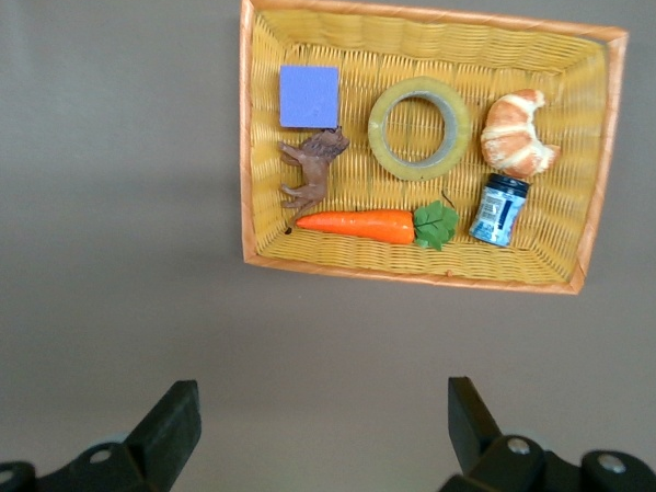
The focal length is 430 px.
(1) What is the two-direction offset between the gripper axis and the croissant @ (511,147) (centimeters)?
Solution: 18.8cm right, 11.6cm up.
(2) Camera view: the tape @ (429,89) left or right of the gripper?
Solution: Right.
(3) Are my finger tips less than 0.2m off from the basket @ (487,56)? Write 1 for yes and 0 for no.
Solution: 0
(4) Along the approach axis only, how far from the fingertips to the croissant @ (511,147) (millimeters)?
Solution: 314mm.
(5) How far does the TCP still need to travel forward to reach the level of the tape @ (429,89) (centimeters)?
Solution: 30.6cm.
